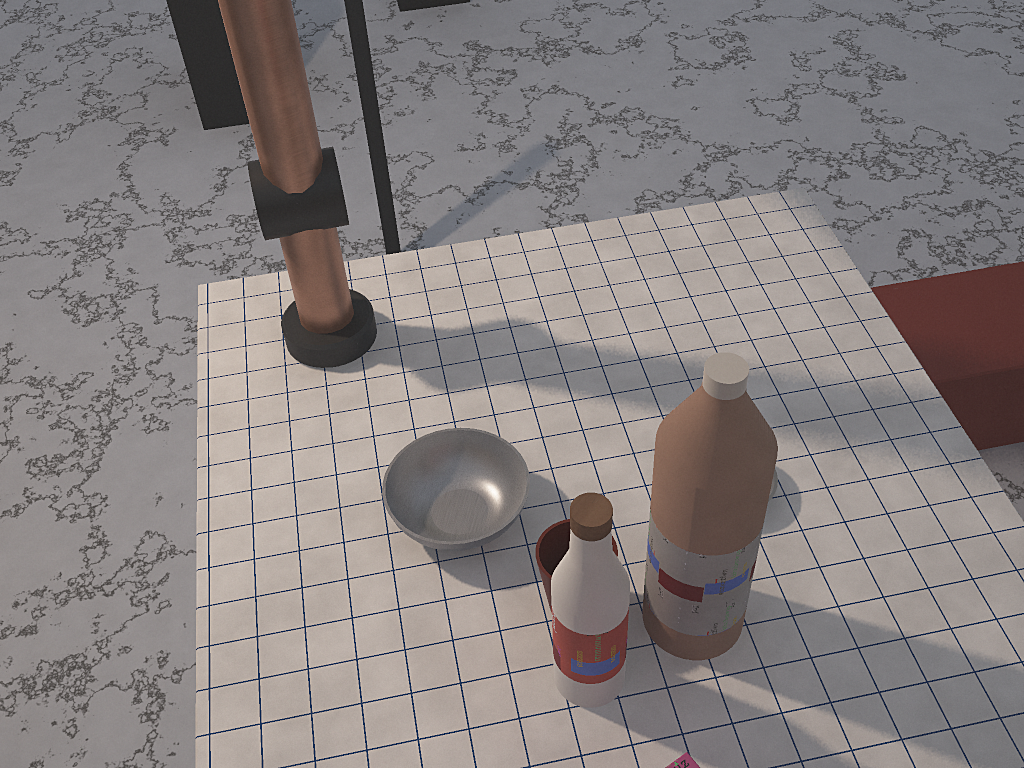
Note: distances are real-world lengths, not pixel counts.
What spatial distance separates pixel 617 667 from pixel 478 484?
260 mm

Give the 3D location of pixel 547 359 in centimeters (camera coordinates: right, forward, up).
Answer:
(3.9, 118.7, 2.7)

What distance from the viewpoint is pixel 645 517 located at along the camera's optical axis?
1.03 m

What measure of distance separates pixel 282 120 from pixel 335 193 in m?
0.10

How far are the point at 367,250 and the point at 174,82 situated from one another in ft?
3.58

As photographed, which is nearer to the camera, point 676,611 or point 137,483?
point 676,611

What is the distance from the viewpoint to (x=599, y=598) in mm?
794

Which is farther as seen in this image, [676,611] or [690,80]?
[690,80]

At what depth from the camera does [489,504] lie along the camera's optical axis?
1047 mm

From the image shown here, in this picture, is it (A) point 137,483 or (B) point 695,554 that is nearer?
(B) point 695,554

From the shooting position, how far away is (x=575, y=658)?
2.784ft

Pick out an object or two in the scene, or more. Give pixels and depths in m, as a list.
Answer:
- bottle (590, 608): 0.797 m

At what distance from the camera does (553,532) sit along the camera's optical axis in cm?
93.4

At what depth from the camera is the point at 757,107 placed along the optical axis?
10.201 ft

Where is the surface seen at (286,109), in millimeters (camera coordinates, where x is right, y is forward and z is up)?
(-202, 974, 246)

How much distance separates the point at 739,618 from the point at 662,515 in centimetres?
15.3

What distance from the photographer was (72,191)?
9.764 feet

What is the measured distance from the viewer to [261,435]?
3.702ft
